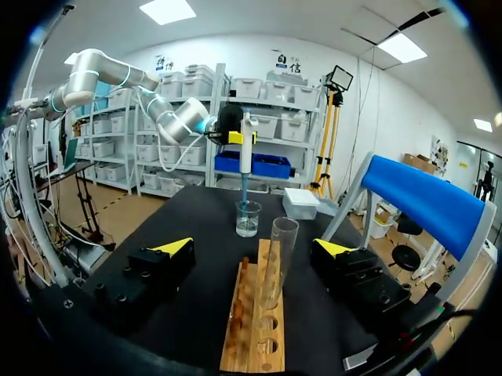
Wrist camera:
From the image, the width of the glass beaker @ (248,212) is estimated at 5.3 cm.
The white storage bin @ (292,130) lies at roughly 165.4 cm from the camera.
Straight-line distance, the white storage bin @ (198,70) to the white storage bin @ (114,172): 211.7 cm.
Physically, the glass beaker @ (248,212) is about 9.6 cm in length.
